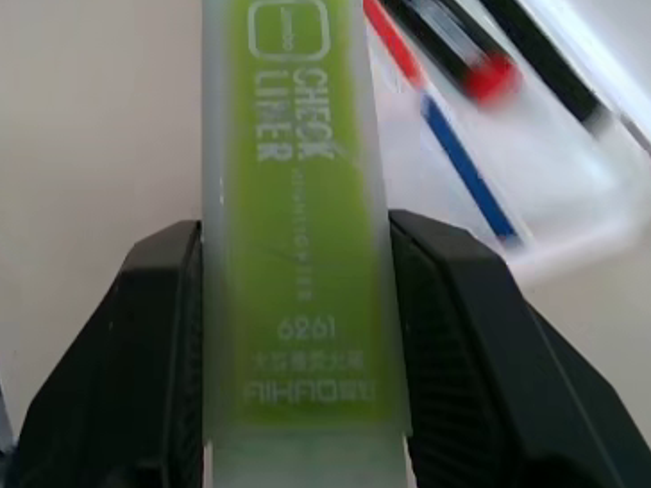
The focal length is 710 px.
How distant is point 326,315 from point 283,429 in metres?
0.014

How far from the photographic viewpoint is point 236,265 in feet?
0.286

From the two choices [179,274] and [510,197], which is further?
[510,197]

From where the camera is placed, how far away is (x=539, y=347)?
6.8 centimetres

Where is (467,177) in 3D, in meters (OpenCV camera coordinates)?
(0.045, -0.021, 0.230)

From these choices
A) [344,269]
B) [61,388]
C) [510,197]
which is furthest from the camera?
[510,197]

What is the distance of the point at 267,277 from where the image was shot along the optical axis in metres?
0.087

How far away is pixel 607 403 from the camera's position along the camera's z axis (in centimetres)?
6.6

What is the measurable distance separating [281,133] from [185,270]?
2.4 cm

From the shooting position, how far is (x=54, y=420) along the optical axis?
0.061 meters

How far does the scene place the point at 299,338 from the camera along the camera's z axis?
85 mm

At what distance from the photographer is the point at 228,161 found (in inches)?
3.60

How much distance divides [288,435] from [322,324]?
0.52 inches

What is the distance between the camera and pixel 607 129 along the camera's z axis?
0.805ft

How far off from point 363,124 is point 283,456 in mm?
43

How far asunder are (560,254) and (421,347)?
0.149 m

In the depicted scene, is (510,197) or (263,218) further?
(510,197)

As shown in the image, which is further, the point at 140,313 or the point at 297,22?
the point at 297,22

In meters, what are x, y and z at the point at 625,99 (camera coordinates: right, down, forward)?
(0.103, -0.051, 0.251)

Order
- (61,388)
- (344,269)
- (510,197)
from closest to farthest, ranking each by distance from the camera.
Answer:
1. (61,388)
2. (344,269)
3. (510,197)

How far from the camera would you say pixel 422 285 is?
0.080m

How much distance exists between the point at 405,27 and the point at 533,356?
0.211 m

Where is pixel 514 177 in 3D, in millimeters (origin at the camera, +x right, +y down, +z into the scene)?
(60, -22, 233)
